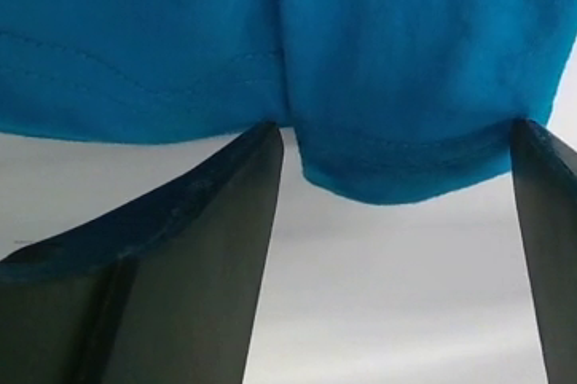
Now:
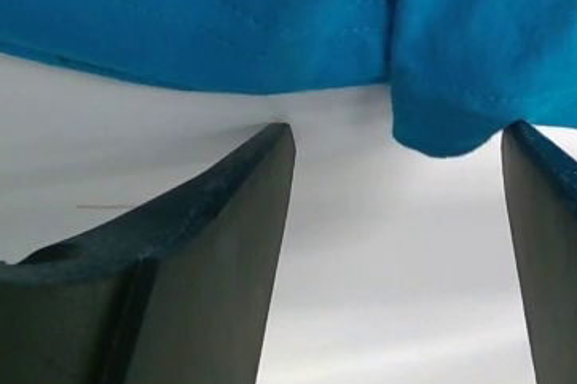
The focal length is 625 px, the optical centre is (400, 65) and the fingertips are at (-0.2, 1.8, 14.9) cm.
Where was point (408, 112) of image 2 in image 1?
[312, 157]
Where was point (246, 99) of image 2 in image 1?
[148, 147]
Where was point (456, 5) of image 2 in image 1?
[340, 59]
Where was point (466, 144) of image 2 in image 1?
[374, 184]
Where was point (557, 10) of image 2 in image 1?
[433, 64]
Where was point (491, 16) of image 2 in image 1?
[374, 70]
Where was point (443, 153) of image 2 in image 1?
[355, 193]
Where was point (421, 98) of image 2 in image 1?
[321, 145]
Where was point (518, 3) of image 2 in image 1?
[397, 58]
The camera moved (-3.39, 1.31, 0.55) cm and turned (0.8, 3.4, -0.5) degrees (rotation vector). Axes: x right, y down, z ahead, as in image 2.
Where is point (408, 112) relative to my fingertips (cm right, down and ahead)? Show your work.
Same point in image 1: (312, 157)
Lens distortion: small
Without the rotation = (312, 157) rotated by (-0.8, -3.4, 0.5) degrees = (273, 166)
Shift in x = 273 - 408 = -135 px
Pixels from centre = 273 - 400 = -127 px
Depth = (focal length × move right - pixels from centre × move ahead) / shift = (625 × (-3.39) - (-127) × 0.55) / (-135) = (-2118.75 - (-69.85)) / (-135) = -2048.9 / (-135) = 15.2 cm
Right of the camera = (x - centre x) × depth / focal length = (408 - 400) × 15.2 / 625 = 0.2 cm
Down from the camera = (y - centre y) × depth / focal length = (112 - 65) × 15.2 / 625 = 1.1 cm
From the fingertips = (right, down, depth) - fingertips = (0.2, 1.1, 15.2) - (-0.2, 1.8, 14.9) = (0.4, -0.7, 0.3) cm
Would closing now pinch that exact spot? maybe
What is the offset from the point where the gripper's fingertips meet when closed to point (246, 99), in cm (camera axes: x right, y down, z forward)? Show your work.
Same point in image 1: (148, 147)
Lens distortion: small
Without the rotation = (148, 147) rotated by (-0.8, -3.4, 0.5) degrees = (102, 156)
Shift in x = 102 - 246 = -144 px
Pixels from centre = 102 - 400 = -298 px
Depth = (focal length × move right - pixels from centre × move ahead) / shift = (625 × (-3.39) - (-298) × 0.55) / (-144) = (-2118.75 - (-163.9)) / (-144) = -1954.85 / (-144) = 13.6 cm
Right of the camera = (x - centre x) × depth / focal length = (246 - 400) × 13.6 / 625 = -3.4 cm
Down from the camera = (y - centre y) × depth / focal length = (99 - 65) × 13.6 / 625 = 0.7 cm
From the fingertips = (right, down, depth) - fingertips = (-3.4, 0.7, 13.6) - (-0.2, 1.8, 14.9) = (-3.2, -1.1, -1.3) cm
Would closing now pinch that exact spot? maybe
